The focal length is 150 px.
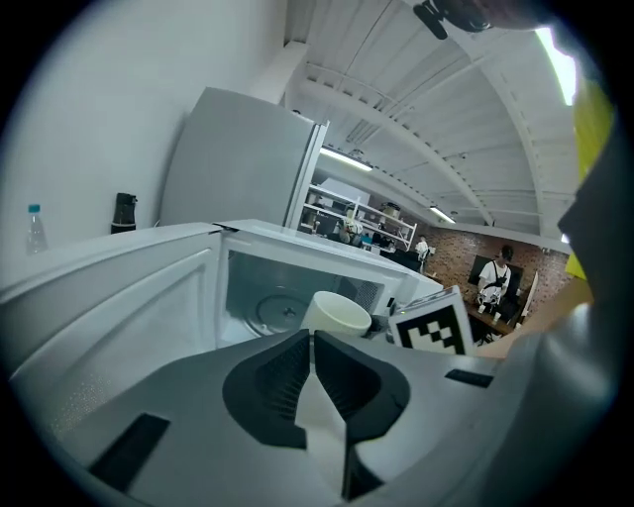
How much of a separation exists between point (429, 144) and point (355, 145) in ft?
4.772

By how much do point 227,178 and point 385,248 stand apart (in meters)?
3.914

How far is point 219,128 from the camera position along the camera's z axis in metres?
0.399

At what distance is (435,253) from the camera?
430.4cm

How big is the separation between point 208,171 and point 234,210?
0.575 ft

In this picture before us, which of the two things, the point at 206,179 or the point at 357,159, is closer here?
the point at 206,179

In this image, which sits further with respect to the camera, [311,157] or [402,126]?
[402,126]

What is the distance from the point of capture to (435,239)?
438.9cm

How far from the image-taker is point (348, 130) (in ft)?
7.399

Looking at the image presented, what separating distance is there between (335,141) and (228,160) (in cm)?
316.0

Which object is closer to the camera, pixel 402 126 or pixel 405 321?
pixel 405 321

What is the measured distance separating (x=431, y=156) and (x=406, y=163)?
0.782 m

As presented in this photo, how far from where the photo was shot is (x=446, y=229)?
4.047 m

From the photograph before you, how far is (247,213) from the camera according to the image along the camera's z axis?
0.518 meters

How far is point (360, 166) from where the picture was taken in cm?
265.6

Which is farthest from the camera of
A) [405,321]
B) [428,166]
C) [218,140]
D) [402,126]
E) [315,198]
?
[315,198]

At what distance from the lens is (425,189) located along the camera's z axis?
3.212 metres

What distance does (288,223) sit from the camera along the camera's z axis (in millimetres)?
585

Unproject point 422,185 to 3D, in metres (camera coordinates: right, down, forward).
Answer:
(2.583, -1.660, 3.092)

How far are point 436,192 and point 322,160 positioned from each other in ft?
9.859

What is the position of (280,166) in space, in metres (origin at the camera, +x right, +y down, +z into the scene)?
(-0.140, -0.325, 0.513)

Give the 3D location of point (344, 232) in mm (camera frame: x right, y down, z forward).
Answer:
(331, -258, 1862)

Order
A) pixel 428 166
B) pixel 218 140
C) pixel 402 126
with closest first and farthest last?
pixel 218 140 < pixel 402 126 < pixel 428 166
